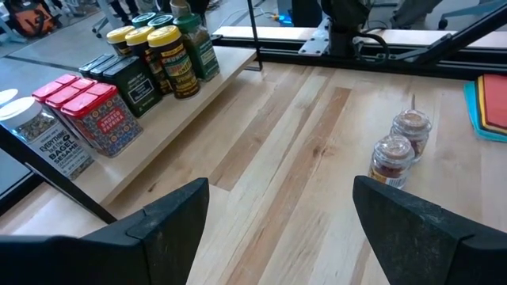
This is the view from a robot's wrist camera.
Where, left or right, would the green-lidded spice jar seen at (164, 39) be in a left-right mirrored copy of the picture?
right

From the camera's view, if a tape measure were pulled out from the gripper to reach the green-lidded spice jar seen at (164, 39), which way would it extend, left or right?
left

